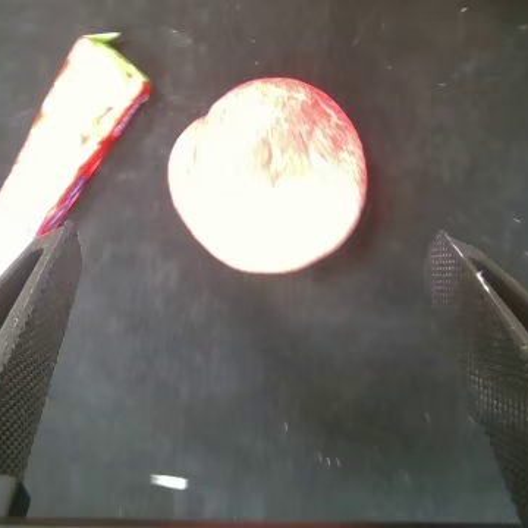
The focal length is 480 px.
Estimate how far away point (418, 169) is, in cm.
19.7
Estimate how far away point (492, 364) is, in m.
0.10
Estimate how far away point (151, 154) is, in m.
0.21
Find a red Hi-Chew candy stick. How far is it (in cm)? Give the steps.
Pixel: (100, 88)
Endpoints: (20, 154), (81, 189)
Apparent size = √((81 - 20)² + (189 - 154)²) = 70 px
True size ≈ 2.8 cm
Depth = focal length · true size / apparent size = 480 · 2.8 / 70 = 19.2 cm
